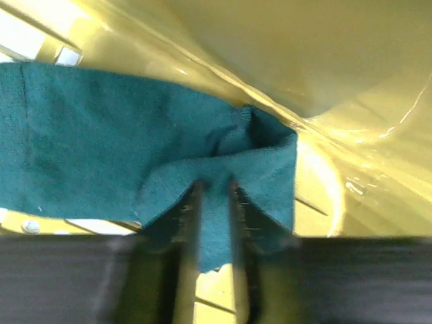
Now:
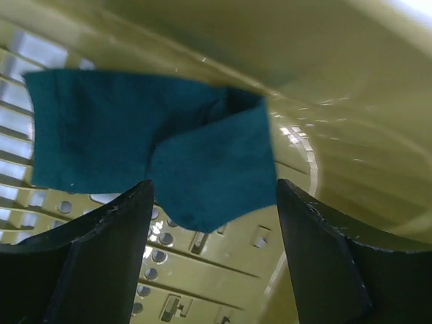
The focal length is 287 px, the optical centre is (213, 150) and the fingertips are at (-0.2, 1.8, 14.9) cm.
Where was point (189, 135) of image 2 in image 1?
[194, 165]
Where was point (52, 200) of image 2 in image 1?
[16, 219]
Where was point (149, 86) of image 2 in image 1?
[150, 96]
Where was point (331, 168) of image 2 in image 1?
[354, 212]
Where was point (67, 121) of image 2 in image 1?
[36, 132]
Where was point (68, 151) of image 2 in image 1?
[37, 169]
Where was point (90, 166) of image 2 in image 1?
[65, 188]
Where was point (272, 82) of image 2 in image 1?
[305, 111]
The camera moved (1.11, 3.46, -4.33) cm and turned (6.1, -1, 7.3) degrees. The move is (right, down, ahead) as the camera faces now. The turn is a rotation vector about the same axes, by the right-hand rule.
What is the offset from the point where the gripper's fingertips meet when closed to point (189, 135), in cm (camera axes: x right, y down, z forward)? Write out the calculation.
Match in image 1: (194, 165)
Lens distortion: small
Corrected for the turn = (194, 165) rotated by (-6.1, 1, -7.3) degrees = (203, 198)
Shift in y = 198 - 135 = 63 px
Pixels from centre = 198 - 150 = 48 px
Depth = (focal length · move down - pixels from centre · move ahead) / shift = (287 · 3.46 - 48 · (-4.33)) / 63 = (993.02 - (-207.84)) / 63 = 1200.86 / 63 = 19.1 cm
Right of the camera = (x - centre x) · depth / focal length = (189 - 213) · 19.1 / 287 = -1.6 cm
Down from the camera = (y - centre y) · depth / focal length = (135 - 150) · 19.1 / 287 = -1.0 cm
Offset = (right, down, depth) - fingertips = (-1.6, -1.0, 19.1) - (-0.2, 1.8, 14.9) = (-1.4, -2.8, 4.2) cm
Between the fingers? no
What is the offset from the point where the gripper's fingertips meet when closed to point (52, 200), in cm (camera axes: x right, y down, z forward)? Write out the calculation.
Match in image 1: (16, 219)
Lens distortion: small
Corrected for the turn = (16, 219) rotated by (-6.1, 1, -7.3) degrees = (29, 276)
Shift in y = 276 - 200 = 76 px
Pixels from centre = 276 - 150 = 126 px
Depth = (focal length · move down - pixels from centre · move ahead) / shift = (287 · 3.46 - 126 · (-4.33)) / 76 = (993.02 - (-545.58)) / 76 = 1538.6 / 76 = 20.2 cm
Right of the camera = (x - centre x) · depth / focal length = (52 - 213) · 20.2 / 287 = -11.3 cm
Down from the camera = (y - centre y) · depth / focal length = (200 - 150) · 20.2 / 287 = 3.5 cm
Offset = (right, down, depth) - fingertips = (-11.3, 3.5, 20.2) - (-0.2, 1.8, 14.9) = (-11.1, 1.7, 5.3) cm
Between the fingers? no
